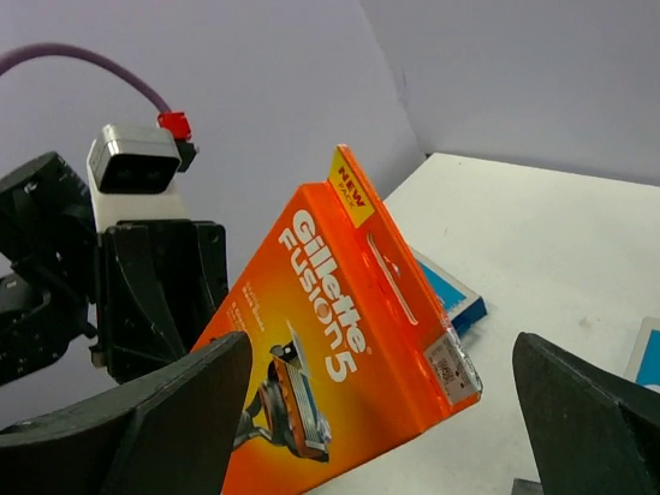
Prompt: Tell me how far into the scene the orange pack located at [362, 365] sits, measured from the camera. Give it in centimeters. Answer in JSON.
Response: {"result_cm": 16.3}

Prompt: Sideways adjustment for the orange pack (centimeters)? Answer in JSON. Use signs: + is left.
Response: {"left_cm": 0.4}

